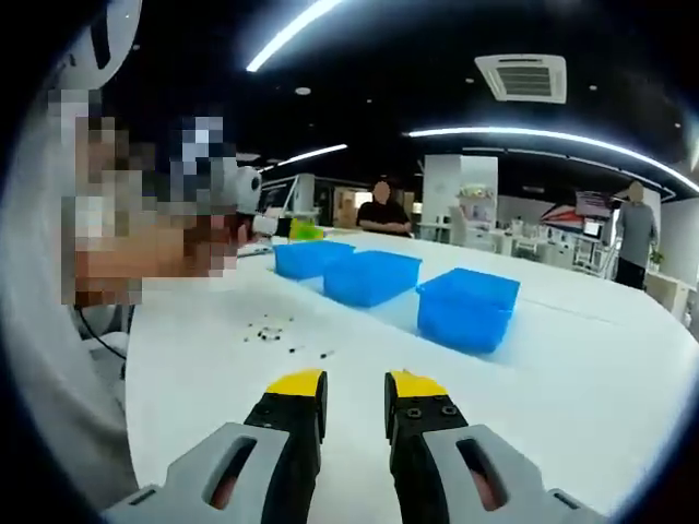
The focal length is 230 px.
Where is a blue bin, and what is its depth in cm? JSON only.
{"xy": [365, 278], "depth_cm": 33.3}
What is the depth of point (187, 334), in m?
0.215
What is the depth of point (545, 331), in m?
0.247
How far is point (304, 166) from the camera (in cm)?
465.1
